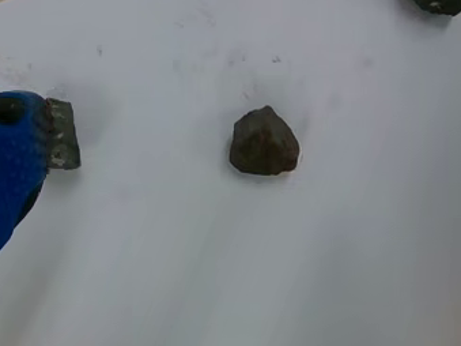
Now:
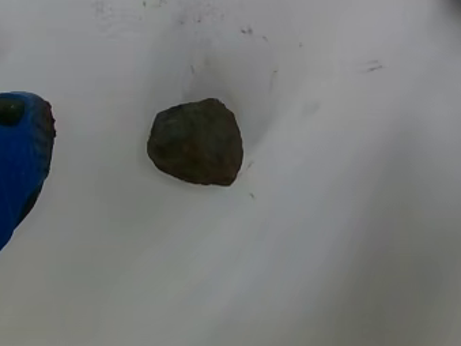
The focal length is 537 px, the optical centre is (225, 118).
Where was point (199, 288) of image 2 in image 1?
[289, 267]
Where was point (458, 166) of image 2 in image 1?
[447, 121]
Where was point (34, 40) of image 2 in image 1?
[134, 100]
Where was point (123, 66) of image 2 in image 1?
[198, 103]
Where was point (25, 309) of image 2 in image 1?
[157, 324]
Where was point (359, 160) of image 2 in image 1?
[377, 133]
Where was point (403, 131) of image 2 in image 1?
[400, 104]
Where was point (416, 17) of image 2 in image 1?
[383, 24]
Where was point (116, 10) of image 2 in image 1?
[186, 66]
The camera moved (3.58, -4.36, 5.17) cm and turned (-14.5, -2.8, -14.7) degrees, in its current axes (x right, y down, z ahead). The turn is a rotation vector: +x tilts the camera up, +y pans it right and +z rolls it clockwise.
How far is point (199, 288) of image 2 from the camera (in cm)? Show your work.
In image 1: (289, 267)
Lens distortion: small
Corrected for the turn = (289, 267) rotated by (14.5, 2.8, 14.7) degrees = (291, 143)
Parallax in y = 143 - 288 = -145 px
Pixels from centre = 143 - 118 = 25 px
Depth = (focal length * move down - pixels from centre * move ahead) / parallax = (537 * (-4.36) - 25 * 5.17) / (-145) = (-2341.32 - 129.25) / (-145) = -2470.57 / (-145) = 17.0 cm
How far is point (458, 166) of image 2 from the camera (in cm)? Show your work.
In image 1: (447, 121)
Lens distortion: small
Corrected for the turn = (447, 121) rotated by (14.5, 2.8, 14.7) degrees = (492, 46)
Parallax in y = 46 - 166 = -120 px
Pixels from centre = 46 - 118 = -72 px
Depth = (focal length * move down - pixels from centre * move ahead) / parallax = (537 * (-4.36) - (-72) * 5.17) / (-120) = (-2341.32 - (-372.24)) / (-120) = -1969.08 / (-120) = 16.4 cm
